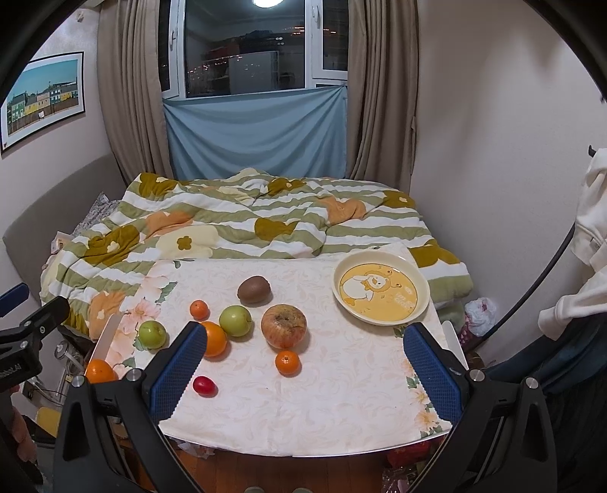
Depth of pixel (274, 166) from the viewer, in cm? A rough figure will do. It's 159 centimetres away.
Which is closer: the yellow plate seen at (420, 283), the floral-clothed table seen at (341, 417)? The floral-clothed table is the nearer one.
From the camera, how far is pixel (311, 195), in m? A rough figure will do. About 1.15 metres.
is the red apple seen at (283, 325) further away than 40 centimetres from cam No.
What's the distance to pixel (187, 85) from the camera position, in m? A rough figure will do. About 1.16 metres.
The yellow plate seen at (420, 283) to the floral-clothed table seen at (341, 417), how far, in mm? I get 305 millimetres.
